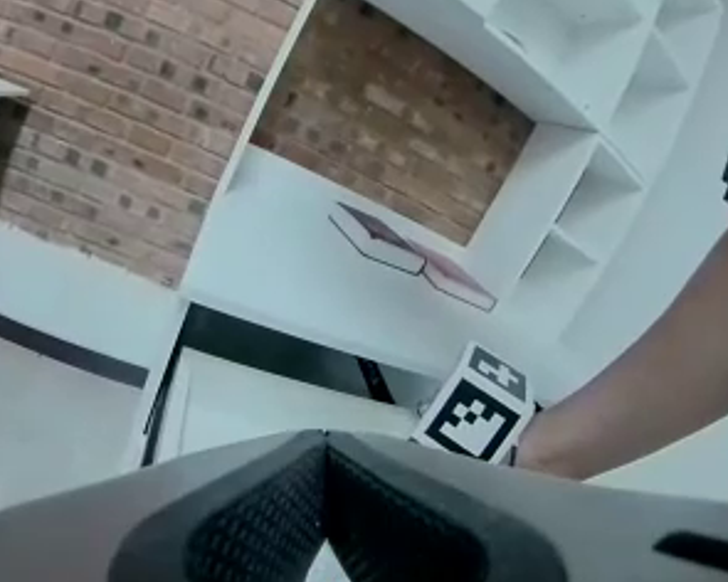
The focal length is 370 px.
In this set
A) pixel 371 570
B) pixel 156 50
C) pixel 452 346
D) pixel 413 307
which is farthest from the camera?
pixel 156 50

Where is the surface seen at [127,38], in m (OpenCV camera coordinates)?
(-0.553, -0.593, 0.655)

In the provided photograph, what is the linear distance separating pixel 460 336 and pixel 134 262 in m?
0.868

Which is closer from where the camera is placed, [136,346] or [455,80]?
[455,80]

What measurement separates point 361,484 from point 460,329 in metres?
0.593

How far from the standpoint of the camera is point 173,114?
779 millimetres

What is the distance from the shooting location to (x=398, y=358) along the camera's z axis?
43.6 centimetres

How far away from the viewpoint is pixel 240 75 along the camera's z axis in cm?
78.2

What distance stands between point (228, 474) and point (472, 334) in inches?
25.01

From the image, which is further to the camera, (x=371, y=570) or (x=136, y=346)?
(x=136, y=346)

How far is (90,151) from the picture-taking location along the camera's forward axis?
754 millimetres

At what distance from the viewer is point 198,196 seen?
35.20 inches

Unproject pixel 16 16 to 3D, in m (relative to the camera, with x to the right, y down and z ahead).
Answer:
(-0.832, -0.651, 0.525)

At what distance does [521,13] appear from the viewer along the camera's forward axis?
822 mm

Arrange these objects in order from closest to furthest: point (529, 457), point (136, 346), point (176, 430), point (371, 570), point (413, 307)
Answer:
1. point (371, 570)
2. point (529, 457)
3. point (176, 430)
4. point (413, 307)
5. point (136, 346)

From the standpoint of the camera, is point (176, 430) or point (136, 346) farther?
point (136, 346)

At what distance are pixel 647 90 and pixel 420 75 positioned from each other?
28.30 inches

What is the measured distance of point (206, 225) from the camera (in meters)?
0.457

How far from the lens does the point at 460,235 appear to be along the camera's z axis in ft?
3.862

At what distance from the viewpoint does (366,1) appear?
0.769 meters

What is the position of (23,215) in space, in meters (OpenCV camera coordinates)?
(-0.925, -0.185, 0.765)

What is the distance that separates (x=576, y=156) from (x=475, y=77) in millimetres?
360

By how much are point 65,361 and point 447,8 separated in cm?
138.6
